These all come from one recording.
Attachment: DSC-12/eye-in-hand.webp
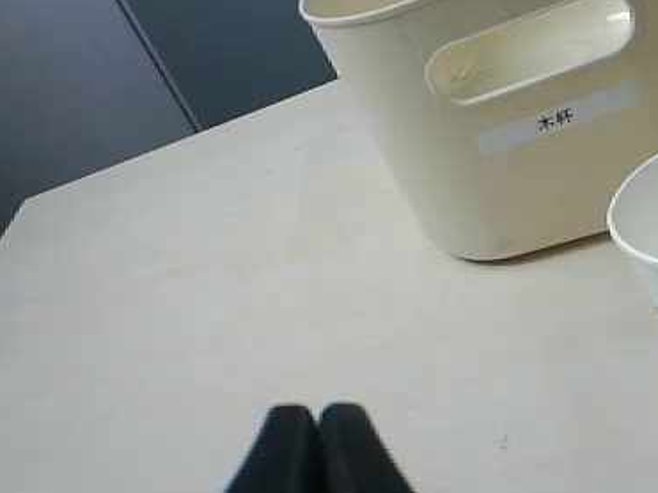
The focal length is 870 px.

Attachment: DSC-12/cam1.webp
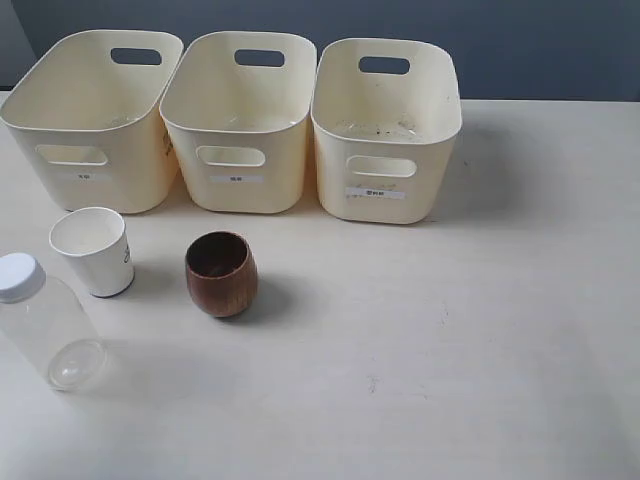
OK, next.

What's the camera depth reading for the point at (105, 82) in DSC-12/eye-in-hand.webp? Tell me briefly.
Roughly 106.8 cm from the viewpoint.

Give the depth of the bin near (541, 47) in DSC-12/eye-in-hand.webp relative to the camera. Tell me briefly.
57.1 cm.

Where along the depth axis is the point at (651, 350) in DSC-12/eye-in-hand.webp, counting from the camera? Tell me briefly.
I'd estimate 36.8 cm.

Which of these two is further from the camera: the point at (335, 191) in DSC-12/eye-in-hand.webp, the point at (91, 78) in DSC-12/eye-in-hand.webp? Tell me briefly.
The point at (91, 78) in DSC-12/eye-in-hand.webp is farther.

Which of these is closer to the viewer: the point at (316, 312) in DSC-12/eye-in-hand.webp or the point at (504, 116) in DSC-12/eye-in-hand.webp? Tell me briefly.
Closer: the point at (504, 116) in DSC-12/eye-in-hand.webp

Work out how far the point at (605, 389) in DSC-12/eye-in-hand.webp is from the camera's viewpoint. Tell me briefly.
The point at (605, 389) in DSC-12/eye-in-hand.webp sits about 36.1 cm away.

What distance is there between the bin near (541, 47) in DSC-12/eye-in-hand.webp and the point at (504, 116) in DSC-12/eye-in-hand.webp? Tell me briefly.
They're about 19.8 cm apart.

